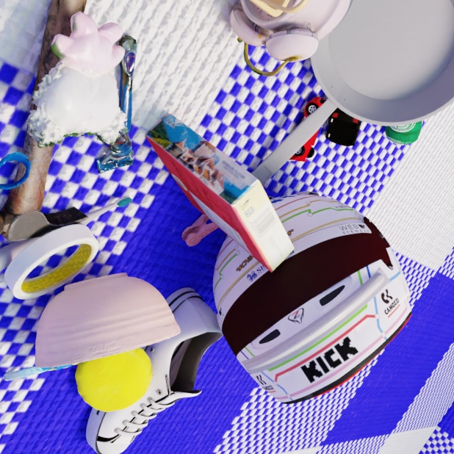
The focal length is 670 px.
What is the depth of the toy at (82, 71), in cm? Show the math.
Opposite edges: (79, 11), (79, 135)
Real size parallel to the image plane ~ 10.1 cm
Size in pixels = 135 - 11 = 124 px
Distance = focal length * real size / size in pixels = 670 * 10.1 / 124 = 54.6 cm
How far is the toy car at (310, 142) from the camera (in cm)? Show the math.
Opposite edges: (316, 96), (301, 161)
Real size parallel to the image plane ~ 8.7 cm
Size in pixels = sqrt((316 - 301)**2 + (161 - 96)**2) = 67 px
Distance = focal length * real size / size in pixels = 670 * 8.7 / 67 = 87.0 cm
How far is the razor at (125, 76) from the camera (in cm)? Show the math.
Opposite edges: (124, 34), (119, 168)
Real size parallel to the image plane ~ 12.8 cm
Size in pixels = sqrt((124 - 119)**2 + (168 - 34)**2) = 134 px
Distance = focal length * real size / size in pixels = 670 * 12.8 / 134 = 64.0 cm
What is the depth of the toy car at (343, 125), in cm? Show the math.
Opposite edges: (347, 114), (336, 144)
Real size parallel to the image plane ~ 4.2 cm
Size in pixels = sqrt((347 - 336)**2 + (144 - 114)**2) = 32 px
Distance = focal length * real size / size in pixels = 670 * 4.2 / 32 = 87.9 cm
